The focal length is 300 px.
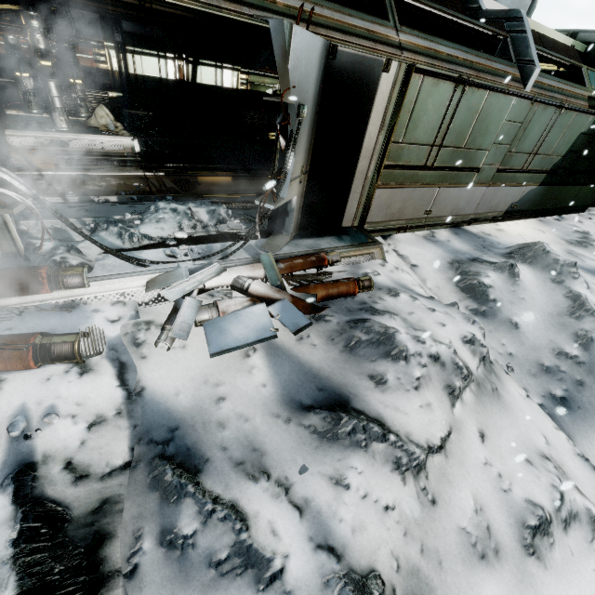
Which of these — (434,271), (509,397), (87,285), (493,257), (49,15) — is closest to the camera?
(87,285)

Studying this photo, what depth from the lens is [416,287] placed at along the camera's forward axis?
5047 mm

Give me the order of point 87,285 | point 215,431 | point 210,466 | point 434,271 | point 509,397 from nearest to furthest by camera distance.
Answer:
1. point 210,466
2. point 215,431
3. point 87,285
4. point 509,397
5. point 434,271

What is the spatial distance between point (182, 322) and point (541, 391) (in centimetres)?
523

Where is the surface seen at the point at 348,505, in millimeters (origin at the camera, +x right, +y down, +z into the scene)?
(405, 1660, 2377)

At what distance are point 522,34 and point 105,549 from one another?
10207 mm

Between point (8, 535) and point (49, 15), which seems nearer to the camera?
point (8, 535)

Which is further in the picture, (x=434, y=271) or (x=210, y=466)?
(x=434, y=271)

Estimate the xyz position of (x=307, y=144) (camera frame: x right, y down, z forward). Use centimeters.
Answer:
(14, -222, 431)

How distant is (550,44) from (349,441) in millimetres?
12976

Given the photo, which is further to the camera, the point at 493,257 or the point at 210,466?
the point at 493,257

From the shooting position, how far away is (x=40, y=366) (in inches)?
109

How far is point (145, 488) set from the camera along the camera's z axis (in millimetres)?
2387

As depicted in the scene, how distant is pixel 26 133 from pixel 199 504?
10.1 meters

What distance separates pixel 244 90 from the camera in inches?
433

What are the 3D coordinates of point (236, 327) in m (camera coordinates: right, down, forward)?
(-0.72, 0.36, 3.52)

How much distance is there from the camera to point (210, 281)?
4.00 m

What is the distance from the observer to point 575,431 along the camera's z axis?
415 centimetres

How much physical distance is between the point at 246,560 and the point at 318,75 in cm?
501

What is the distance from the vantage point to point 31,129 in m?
7.76

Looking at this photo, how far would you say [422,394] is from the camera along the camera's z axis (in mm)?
3223

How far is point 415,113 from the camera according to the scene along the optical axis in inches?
197

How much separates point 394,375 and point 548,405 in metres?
2.90
